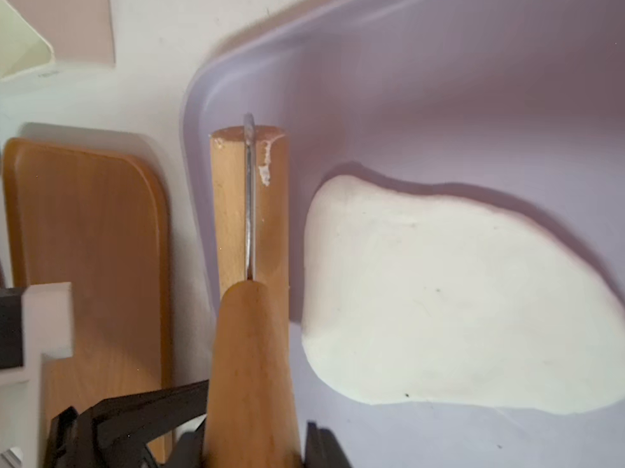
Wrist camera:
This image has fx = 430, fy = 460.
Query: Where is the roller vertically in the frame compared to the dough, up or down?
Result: Up.
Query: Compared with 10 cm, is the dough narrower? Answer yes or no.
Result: Yes.
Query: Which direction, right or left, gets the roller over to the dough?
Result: Right.
